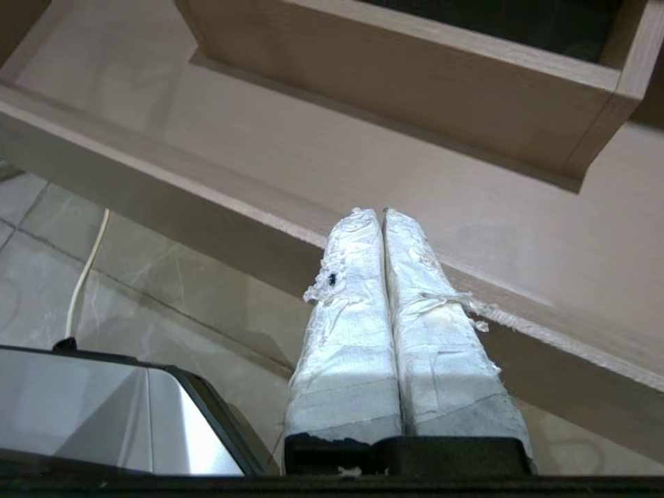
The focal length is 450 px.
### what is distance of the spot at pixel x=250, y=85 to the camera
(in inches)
Around 19.1 inches

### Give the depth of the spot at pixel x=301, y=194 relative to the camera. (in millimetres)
Around 436 millimetres

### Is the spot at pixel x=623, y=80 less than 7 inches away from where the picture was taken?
No

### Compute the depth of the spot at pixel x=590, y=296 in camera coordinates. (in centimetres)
Around 37.1 centimetres

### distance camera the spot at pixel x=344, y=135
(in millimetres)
Around 448 millimetres

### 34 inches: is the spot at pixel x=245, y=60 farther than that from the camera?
No

